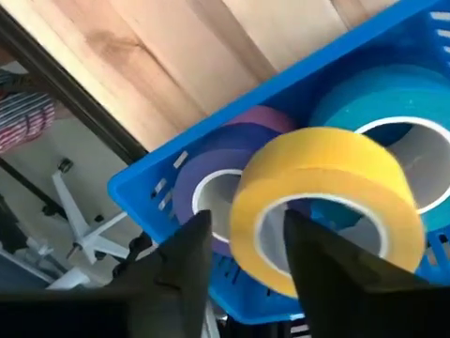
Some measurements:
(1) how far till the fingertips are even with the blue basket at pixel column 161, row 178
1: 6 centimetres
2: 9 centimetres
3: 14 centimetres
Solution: 1: 6 centimetres
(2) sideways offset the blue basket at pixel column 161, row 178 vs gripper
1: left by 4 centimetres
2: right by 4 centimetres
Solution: 1: left by 4 centimetres
